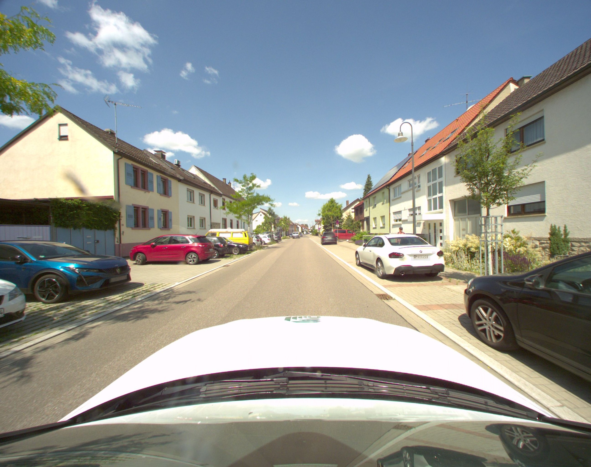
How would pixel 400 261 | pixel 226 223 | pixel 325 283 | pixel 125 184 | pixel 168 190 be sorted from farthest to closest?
pixel 226 223 > pixel 168 190 > pixel 125 184 > pixel 325 283 > pixel 400 261

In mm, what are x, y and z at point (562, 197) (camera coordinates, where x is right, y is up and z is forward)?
(9941, 1279, 8359)

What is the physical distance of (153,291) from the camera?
251 inches

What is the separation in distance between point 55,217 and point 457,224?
22711mm

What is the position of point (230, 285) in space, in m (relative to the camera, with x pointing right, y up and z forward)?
(-2.15, -1.62, 6.83)

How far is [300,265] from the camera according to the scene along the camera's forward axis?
10594 millimetres

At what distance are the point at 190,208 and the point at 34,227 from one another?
14127 millimetres

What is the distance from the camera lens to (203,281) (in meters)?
7.71

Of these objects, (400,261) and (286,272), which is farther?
(286,272)

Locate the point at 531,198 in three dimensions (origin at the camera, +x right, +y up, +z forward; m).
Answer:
(10.04, 1.43, 9.58)

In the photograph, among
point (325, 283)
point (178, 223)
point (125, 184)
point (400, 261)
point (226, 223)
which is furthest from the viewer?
point (226, 223)

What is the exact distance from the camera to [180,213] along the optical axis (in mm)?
22105

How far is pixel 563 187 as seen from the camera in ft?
27.2

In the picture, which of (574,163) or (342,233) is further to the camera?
(342,233)

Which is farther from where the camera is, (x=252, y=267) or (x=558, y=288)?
(x=252, y=267)

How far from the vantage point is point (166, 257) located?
459 inches

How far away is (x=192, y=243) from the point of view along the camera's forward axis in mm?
11784

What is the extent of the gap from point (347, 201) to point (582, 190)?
2598 inches

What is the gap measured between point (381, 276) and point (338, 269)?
2.40 meters

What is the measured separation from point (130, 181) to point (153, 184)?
254cm

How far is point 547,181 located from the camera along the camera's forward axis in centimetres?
884

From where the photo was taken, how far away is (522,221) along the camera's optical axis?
9934mm

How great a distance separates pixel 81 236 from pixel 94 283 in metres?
9.55
